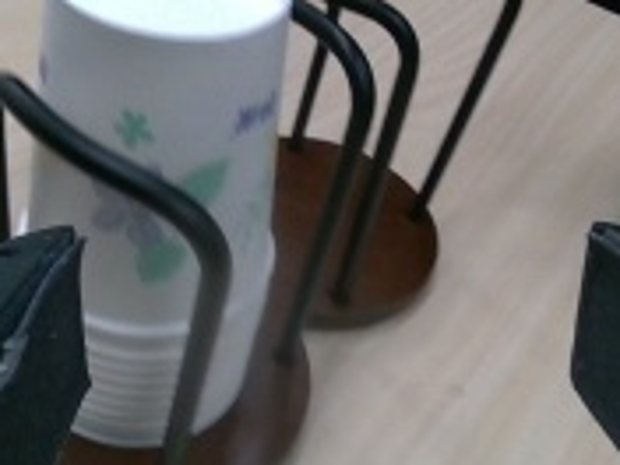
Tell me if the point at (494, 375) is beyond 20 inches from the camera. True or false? false
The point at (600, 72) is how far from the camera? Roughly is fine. 19 inches
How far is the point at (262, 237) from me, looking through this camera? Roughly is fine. 8 inches
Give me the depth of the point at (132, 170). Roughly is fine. 5 inches
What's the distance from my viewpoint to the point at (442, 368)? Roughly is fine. 12 inches
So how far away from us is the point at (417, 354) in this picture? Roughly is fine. 12 inches
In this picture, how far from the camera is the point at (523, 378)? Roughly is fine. 12 inches
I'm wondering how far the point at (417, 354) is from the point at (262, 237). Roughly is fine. 4 inches
